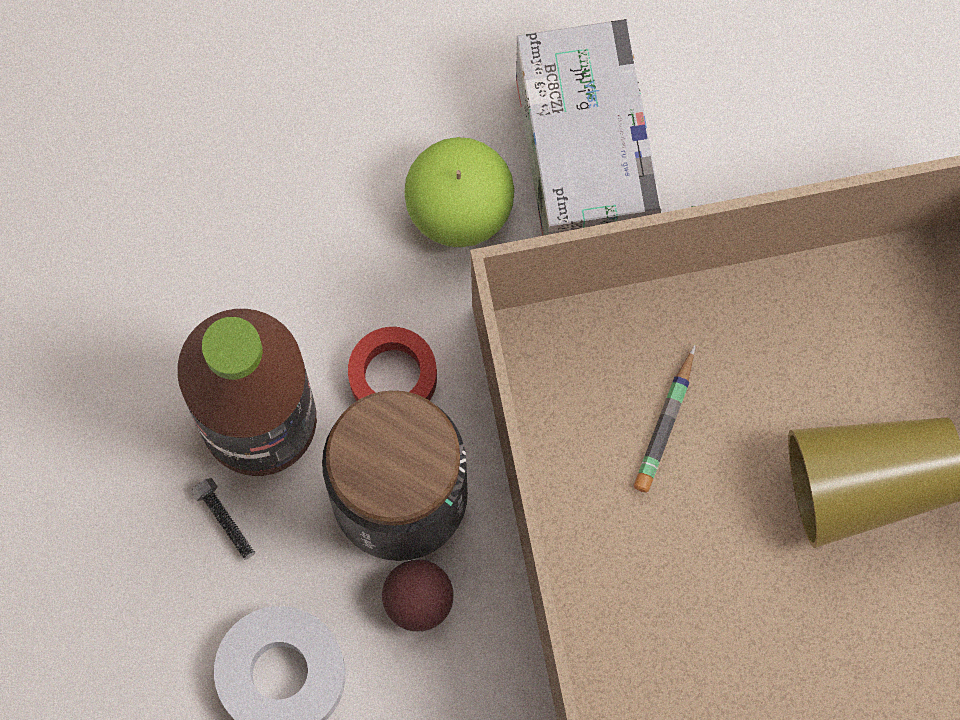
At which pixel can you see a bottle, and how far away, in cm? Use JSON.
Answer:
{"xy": [248, 391], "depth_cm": 150.6}

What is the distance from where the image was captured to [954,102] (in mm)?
1695

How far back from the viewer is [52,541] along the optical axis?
5.370ft

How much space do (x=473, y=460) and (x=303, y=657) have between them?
14.7 centimetres

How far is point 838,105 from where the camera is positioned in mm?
1695

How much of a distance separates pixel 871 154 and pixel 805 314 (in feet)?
0.345

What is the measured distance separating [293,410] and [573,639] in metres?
0.212

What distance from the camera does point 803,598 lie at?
5.327 ft

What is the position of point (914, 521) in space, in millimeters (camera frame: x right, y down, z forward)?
(245, 91, 1634)

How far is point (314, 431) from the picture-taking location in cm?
164.7

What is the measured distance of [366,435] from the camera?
1535mm

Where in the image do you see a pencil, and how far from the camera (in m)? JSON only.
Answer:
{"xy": [664, 426], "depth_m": 1.639}

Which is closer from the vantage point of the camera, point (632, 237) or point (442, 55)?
point (632, 237)

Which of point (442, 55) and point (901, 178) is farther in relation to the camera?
point (442, 55)

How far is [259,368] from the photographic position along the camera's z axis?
1502 millimetres

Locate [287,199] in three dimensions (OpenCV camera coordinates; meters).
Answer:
(-0.112, -0.093, 1.683)

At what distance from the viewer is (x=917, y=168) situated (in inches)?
61.42

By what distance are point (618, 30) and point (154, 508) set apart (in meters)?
0.375
